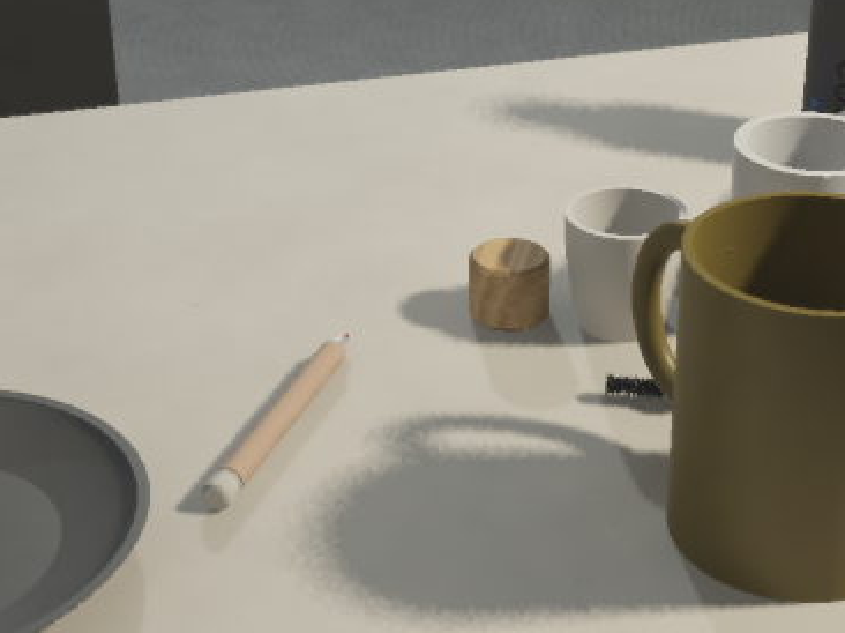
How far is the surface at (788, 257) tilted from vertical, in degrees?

0

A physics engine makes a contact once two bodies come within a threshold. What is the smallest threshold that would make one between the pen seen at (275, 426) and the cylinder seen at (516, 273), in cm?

5.0

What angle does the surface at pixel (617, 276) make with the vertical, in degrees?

5

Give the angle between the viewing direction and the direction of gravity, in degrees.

61

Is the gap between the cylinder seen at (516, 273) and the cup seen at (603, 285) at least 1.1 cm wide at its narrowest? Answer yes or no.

No

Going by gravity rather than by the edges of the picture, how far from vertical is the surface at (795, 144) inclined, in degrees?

1

